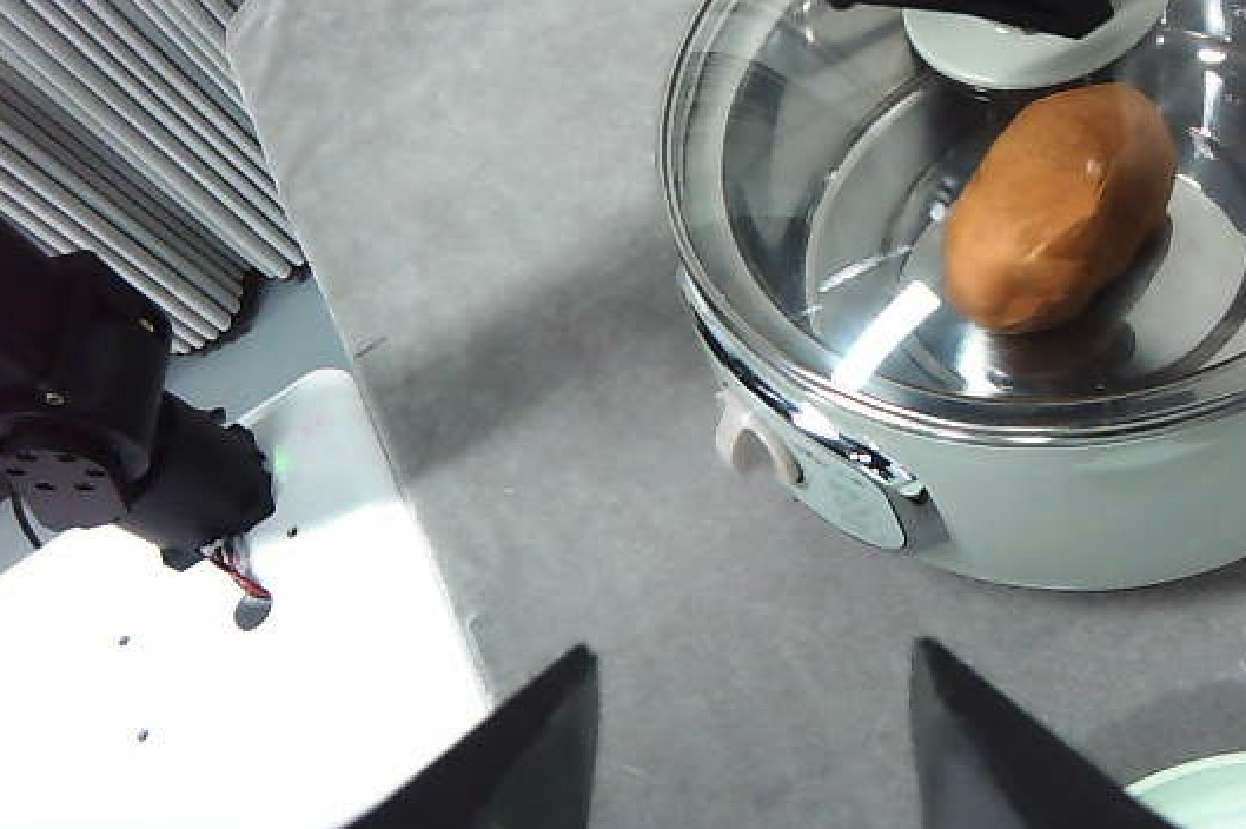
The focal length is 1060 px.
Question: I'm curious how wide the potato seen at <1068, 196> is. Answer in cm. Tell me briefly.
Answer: It's about 6.0 cm across.

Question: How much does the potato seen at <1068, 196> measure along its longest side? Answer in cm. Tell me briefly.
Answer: It measures roughly 8.9 cm.

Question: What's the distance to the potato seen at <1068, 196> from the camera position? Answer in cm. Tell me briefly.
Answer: The depth is 33.1 cm.

